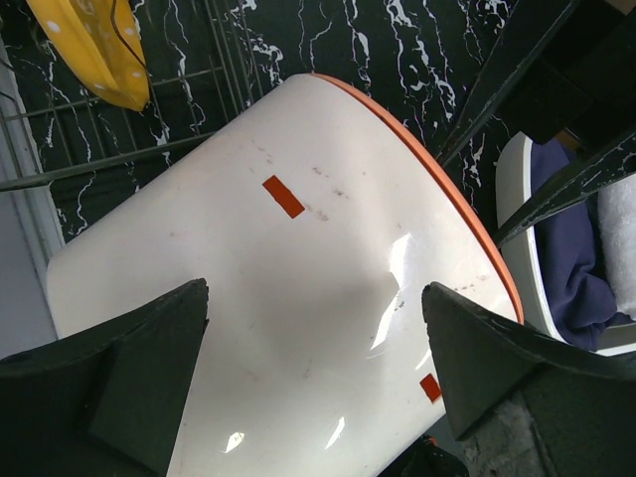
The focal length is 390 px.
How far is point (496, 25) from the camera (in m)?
0.467
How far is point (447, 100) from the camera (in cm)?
45.2
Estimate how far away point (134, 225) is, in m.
0.175
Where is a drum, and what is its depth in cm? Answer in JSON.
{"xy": [318, 199], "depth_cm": 16.6}
